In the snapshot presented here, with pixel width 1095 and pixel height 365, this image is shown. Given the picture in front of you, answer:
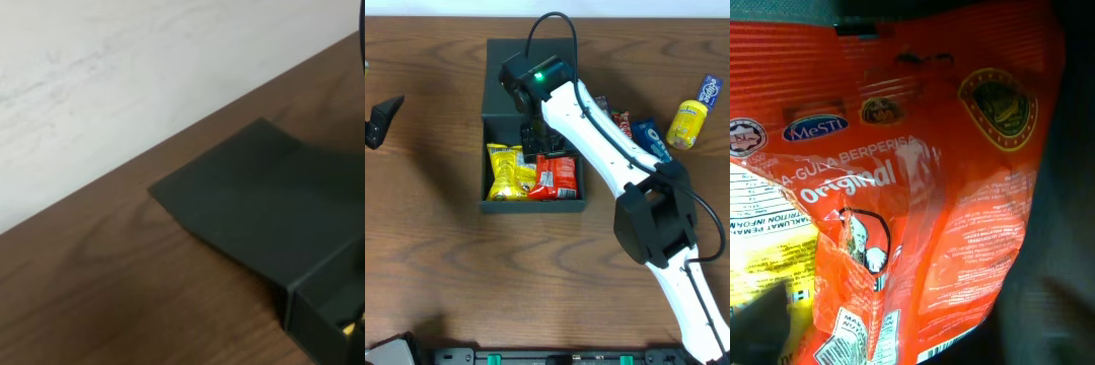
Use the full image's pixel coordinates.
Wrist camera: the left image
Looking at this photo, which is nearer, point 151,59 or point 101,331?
point 101,331

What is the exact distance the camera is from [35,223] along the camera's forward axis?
52.2 centimetres

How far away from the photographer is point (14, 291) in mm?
454

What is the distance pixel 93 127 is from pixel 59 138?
4.8cm

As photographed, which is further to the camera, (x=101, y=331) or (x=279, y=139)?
(x=279, y=139)

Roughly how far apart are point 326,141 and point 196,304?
28.4cm

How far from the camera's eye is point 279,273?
353 millimetres

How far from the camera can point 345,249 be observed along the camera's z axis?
0.353 meters

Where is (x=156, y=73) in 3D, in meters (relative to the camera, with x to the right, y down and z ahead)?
(-0.035, -0.146, 0.548)

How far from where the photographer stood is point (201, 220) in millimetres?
470

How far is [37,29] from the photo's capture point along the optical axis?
0.433 m

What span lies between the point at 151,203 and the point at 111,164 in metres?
0.105

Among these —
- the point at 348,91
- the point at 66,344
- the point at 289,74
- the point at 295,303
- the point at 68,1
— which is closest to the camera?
the point at 295,303

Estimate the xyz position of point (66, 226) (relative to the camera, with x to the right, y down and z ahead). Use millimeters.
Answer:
(-149, 57, 511)

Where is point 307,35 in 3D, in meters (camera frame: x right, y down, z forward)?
(0.197, -0.234, 0.670)

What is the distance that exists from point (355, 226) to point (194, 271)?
17.0cm

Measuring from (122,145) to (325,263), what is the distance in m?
0.333

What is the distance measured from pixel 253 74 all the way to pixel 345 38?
7.69 inches

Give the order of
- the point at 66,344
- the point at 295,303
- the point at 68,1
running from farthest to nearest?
the point at 68,1, the point at 66,344, the point at 295,303

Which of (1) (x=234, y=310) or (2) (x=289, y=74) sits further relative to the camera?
(2) (x=289, y=74)

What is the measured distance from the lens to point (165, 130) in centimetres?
60.8

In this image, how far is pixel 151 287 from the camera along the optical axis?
1.433 ft

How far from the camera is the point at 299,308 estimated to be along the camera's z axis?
34.6 cm
